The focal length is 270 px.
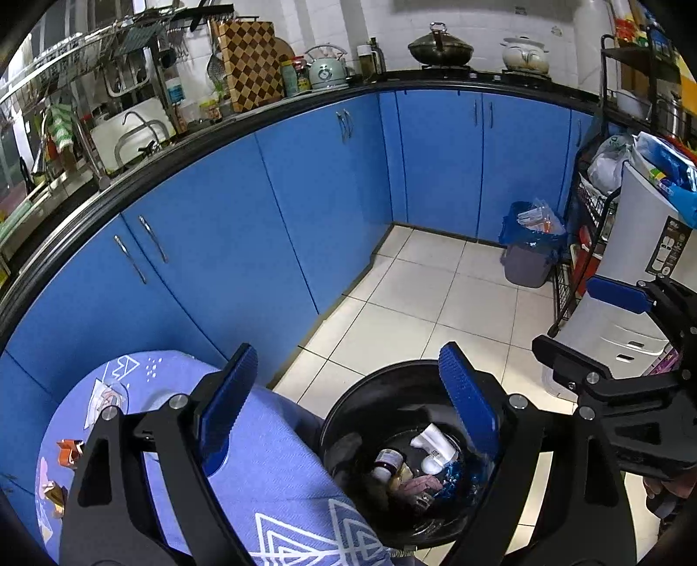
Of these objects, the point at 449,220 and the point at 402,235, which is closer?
the point at 449,220

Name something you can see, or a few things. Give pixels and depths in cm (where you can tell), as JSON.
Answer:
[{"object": "blue bag", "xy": [514, 230], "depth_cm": 89.5}, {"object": "white appliance", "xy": [630, 243]}, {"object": "rack", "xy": [600, 230]}, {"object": "blue-clothed table", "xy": [270, 470], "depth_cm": 17.1}, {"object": "black trash bin", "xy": [349, 405], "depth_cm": 29.2}, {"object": "white cap", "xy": [381, 474], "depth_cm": 35.7}]

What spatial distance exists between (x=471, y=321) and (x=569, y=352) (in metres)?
0.914

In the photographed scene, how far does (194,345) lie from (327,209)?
601mm

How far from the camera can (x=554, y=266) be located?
0.931 metres

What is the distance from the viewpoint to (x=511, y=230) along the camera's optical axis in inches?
36.04

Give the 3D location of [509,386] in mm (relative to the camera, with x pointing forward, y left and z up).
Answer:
(707, -524, -346)

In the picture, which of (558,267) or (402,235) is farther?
(402,235)

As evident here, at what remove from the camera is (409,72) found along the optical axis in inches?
47.18

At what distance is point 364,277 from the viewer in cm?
121.1

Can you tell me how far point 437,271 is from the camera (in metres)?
1.160

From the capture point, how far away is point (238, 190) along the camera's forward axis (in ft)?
1.888

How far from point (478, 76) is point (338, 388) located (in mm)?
1379

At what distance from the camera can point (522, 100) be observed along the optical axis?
67.4 centimetres

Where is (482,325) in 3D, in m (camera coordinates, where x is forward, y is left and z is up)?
(0.906, -0.505, -0.171)

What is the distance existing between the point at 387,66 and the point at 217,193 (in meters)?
1.440

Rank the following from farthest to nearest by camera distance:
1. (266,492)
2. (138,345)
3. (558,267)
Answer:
(558,267), (138,345), (266,492)

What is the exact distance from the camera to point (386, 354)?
0.905m
